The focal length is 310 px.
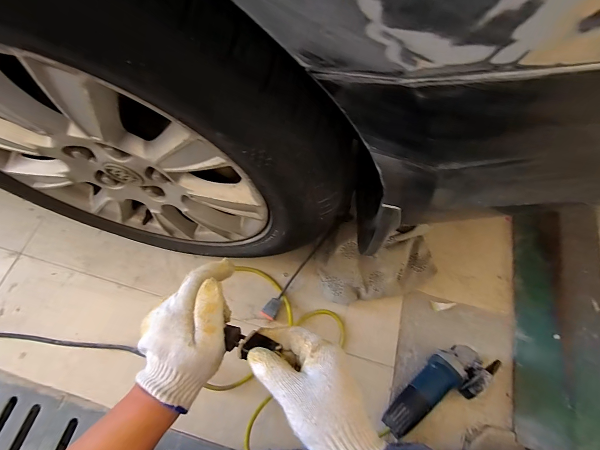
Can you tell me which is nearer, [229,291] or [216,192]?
[216,192]

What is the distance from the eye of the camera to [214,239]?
2.131 feet

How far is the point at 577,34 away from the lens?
0.17 meters

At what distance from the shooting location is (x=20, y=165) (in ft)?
1.70

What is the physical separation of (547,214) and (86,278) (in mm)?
1195

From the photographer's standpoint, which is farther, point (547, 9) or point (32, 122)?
point (32, 122)

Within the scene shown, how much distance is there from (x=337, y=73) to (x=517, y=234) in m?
0.88

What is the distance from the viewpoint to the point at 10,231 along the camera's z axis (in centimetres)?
76.2

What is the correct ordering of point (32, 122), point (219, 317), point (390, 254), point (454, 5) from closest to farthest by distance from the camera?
point (454, 5) → point (219, 317) → point (32, 122) → point (390, 254)

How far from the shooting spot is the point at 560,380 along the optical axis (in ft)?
2.23

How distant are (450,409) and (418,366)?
10.4cm

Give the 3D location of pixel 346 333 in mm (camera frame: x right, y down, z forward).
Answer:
(109, 256, 721)

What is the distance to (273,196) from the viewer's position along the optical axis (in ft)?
1.29

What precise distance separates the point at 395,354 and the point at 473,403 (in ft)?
0.63

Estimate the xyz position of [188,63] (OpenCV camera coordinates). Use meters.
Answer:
(-0.085, -0.124, 0.235)

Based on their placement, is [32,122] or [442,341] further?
[442,341]

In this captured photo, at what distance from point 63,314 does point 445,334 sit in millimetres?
896

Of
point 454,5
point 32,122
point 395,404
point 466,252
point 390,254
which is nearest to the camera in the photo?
point 454,5

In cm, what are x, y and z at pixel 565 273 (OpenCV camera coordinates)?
(66.4, 12.1, 76.8)

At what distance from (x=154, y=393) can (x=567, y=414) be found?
2.715ft

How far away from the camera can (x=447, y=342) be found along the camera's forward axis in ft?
2.46

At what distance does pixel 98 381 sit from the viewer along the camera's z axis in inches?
26.05

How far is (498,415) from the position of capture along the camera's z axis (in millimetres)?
685
